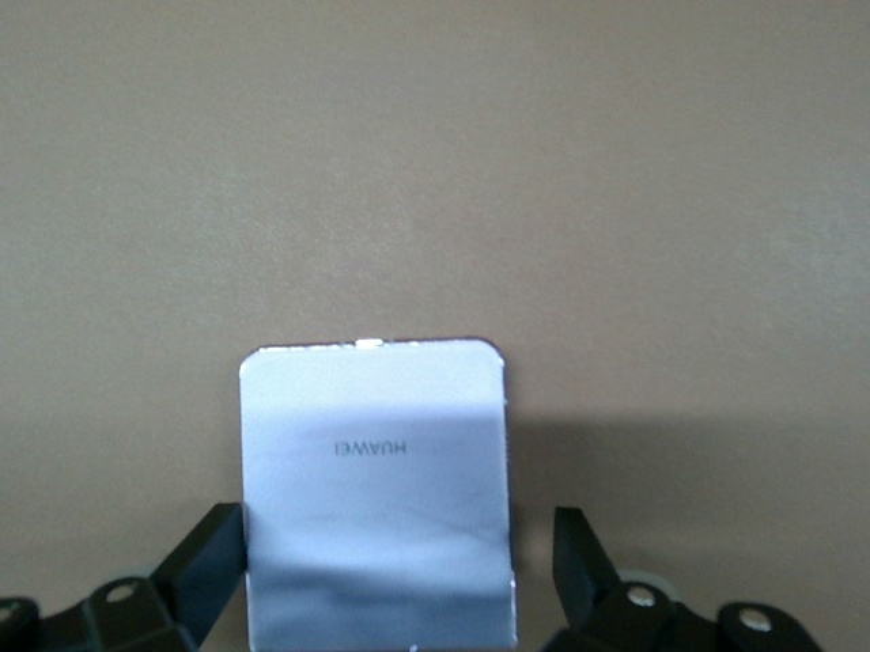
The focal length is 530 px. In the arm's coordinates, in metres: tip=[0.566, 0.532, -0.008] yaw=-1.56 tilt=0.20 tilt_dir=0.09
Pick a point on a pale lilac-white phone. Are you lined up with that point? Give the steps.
Pale lilac-white phone: at (377, 489)
Going straight down, the gripper lands at: (403, 519)
Offset right in the image: about -0.006 m
Offset up in the image: about 0.013 m
Image right, in the arm's axes = (cos(yaw), sin(yaw)) = (cos(-1.56), sin(-1.56)) = (0.011, -1.000)
Image up, in the arm's axes = (-sin(yaw), cos(yaw)) = (1.000, 0.011)
Move = offset right * image right + offset up * image up = -0.006 * (0.011, -1.000) + 0.013 * (1.000, 0.011) = (0.013, 0.006) m
Target = tip + move = (0.566, 0.532) + (0.013, 0.006) = (0.579, 0.538) m
Length of the move = sqrt(0.013^2 + 0.006^2) = 0.014 m
Lined up (within 0.02 m)? 0.014 < 0.02, so yes
